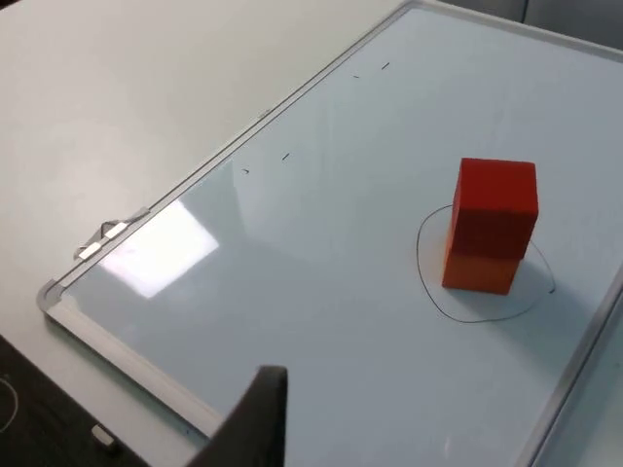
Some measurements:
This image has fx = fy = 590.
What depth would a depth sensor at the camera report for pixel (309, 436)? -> roughly 400 mm
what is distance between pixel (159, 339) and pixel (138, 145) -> roughly 256 mm
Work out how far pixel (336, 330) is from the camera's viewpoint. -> roughly 453 mm
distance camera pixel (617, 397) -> roughly 403 mm
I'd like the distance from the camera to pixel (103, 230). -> roughly 547 mm
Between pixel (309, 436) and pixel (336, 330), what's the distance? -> roughly 86 mm
